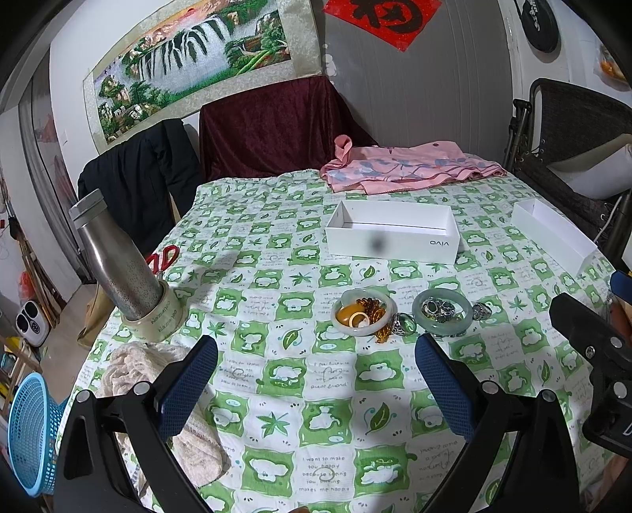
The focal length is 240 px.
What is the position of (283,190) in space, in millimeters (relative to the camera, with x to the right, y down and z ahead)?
(-87, -199, 588)

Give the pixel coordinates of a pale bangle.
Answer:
[362, 313]

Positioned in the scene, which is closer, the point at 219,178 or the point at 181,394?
the point at 181,394

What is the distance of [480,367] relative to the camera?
0.610ft

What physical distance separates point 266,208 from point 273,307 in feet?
0.996

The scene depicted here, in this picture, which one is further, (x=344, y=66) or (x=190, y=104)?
(x=190, y=104)

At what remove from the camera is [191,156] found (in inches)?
29.07

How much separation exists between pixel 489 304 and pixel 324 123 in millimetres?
605

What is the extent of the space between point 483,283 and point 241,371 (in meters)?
0.311

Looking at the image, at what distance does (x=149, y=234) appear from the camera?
2.504 ft

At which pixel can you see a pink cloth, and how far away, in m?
[407,168], 0.552 m

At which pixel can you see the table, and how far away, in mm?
(277,395), 204 mm

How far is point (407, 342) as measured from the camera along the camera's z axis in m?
0.228

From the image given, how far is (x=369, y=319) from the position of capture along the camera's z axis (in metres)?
0.246

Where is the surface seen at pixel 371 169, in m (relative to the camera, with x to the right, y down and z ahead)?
(0.137, -0.252, 0.572)

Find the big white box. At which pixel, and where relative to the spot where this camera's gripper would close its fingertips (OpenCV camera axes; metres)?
(393, 233), offset (0.100, -0.081, 0.176)

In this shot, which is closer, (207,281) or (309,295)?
(309,295)

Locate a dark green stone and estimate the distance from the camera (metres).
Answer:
(405, 324), 0.247 metres

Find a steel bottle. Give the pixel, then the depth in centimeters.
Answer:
(113, 257), 21.1 centimeters

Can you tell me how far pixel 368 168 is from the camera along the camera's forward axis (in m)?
0.577

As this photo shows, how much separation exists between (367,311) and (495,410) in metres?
0.202

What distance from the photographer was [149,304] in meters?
0.258

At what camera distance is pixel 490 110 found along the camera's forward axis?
0.629m
